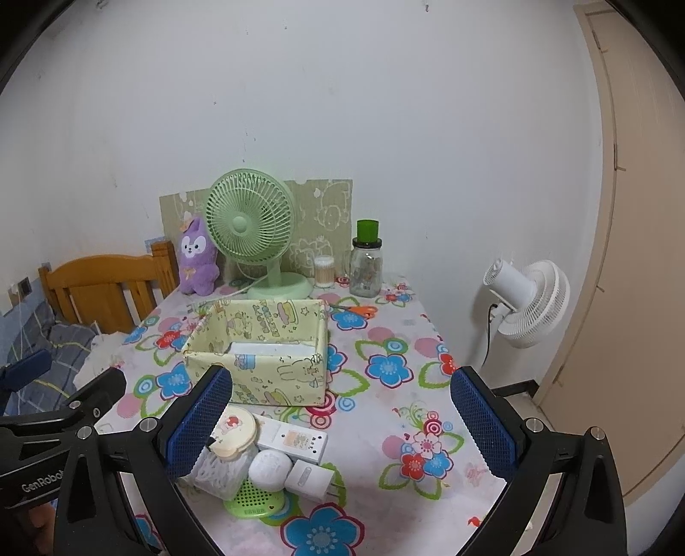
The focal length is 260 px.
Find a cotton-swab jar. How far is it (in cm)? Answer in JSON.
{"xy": [324, 263], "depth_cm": 69.3}
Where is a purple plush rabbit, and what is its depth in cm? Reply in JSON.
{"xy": [198, 269], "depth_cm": 64.8}
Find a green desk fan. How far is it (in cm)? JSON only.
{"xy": [248, 207], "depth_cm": 47.7}
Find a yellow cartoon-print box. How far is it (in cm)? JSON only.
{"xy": [265, 379], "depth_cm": 32.0}
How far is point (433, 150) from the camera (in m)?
0.637
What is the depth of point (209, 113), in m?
0.550
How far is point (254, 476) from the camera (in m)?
0.226
